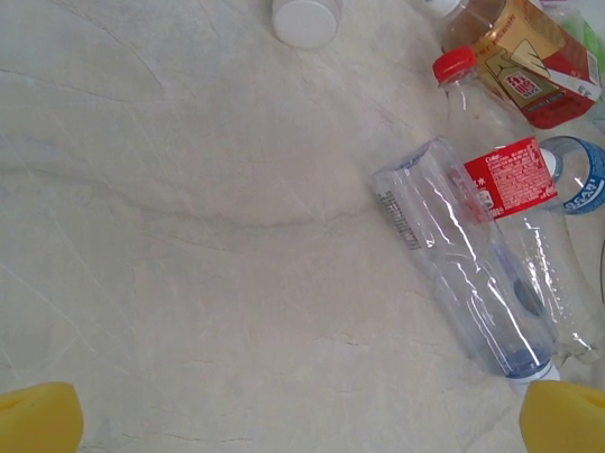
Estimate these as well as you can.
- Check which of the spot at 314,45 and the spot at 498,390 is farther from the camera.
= spot at 498,390
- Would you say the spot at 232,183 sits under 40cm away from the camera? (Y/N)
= Y
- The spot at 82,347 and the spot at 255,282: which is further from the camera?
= spot at 255,282
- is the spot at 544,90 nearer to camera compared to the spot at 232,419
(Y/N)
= N
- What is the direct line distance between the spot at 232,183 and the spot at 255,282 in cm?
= 5.5
